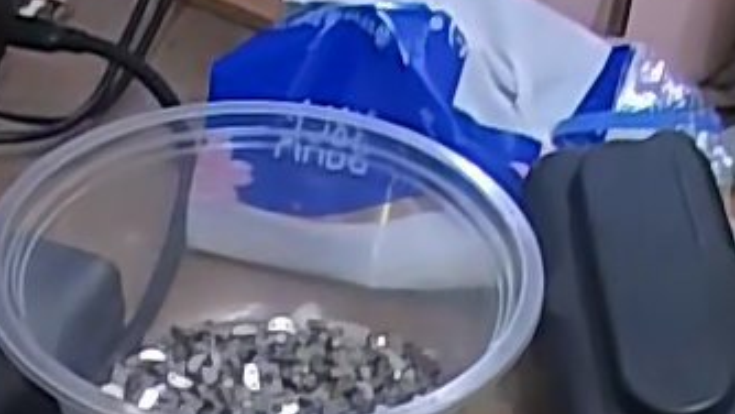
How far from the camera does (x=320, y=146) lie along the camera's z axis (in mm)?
312

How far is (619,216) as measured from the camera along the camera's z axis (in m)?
0.291

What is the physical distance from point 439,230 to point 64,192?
0.101 meters

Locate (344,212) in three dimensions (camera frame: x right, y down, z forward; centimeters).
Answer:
(-0.6, 0.2, 33.1)

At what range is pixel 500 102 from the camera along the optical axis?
0.355 metres

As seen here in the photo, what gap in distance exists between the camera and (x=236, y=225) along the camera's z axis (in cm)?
33.4

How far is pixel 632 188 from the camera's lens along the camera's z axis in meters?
0.297

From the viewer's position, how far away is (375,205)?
1.081 feet

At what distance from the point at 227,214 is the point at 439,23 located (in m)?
0.077

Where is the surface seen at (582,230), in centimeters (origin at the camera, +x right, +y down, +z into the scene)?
(5.1, 0.6, 29.3)

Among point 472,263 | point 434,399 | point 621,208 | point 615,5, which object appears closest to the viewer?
point 434,399

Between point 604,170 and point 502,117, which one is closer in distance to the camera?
point 604,170

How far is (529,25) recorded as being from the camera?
36.1cm

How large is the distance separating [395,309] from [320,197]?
0.036 m

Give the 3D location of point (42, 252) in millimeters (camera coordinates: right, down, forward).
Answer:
(-80, 11, 303)

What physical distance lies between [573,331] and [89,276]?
0.401ft

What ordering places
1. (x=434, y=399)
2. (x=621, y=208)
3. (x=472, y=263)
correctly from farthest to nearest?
(x=472, y=263) > (x=621, y=208) > (x=434, y=399)

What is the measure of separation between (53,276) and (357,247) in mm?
80

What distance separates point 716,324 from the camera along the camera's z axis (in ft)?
0.873

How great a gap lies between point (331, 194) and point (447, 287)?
0.040 meters

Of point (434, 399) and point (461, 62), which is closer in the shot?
point (434, 399)

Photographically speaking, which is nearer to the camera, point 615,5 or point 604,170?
point 604,170

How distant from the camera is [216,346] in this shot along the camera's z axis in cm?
30.2
